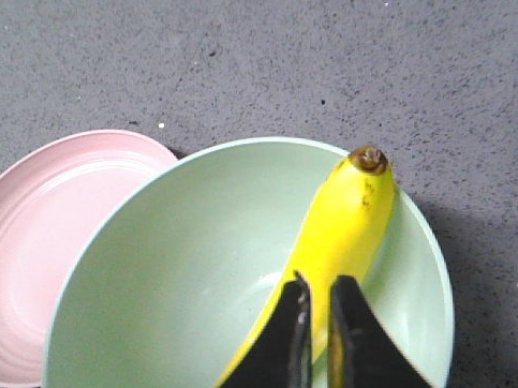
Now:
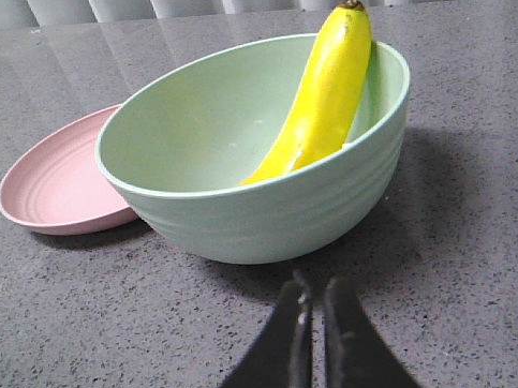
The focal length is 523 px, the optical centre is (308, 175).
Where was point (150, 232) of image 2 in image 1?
hidden
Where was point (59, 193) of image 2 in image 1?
[11, 290]
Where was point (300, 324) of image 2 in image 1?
on the gripper
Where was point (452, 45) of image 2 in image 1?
[471, 30]
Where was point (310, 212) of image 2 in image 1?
out of view
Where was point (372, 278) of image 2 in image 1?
out of view
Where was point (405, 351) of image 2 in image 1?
out of view
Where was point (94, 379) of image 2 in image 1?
out of view
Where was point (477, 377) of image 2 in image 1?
out of view
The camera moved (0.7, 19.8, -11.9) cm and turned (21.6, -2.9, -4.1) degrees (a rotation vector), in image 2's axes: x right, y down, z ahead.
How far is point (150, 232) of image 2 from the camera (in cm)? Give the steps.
Same point in image 1: hidden, so can't triangulate
Depth ~ 40.1 cm
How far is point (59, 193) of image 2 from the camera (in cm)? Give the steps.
Same point in image 1: (11, 290)
Lens distortion: small
With the camera's turn undone = (11, 290) rotated by (-21.6, 2.9, 4.1) degrees = (-16, 494)
Parallax in y = 494 - 193 = 301 px
Pixels from centre = 494 - 175 = 319 px
Depth = (focal length * move down - pixels from centre * move ahead) / parallax = (523 * 19.8 - 319 * (-11.9)) / 301 = (10355.4 - (-3796.1)) / 301 = 14151.5 / 301 = 47.0 cm
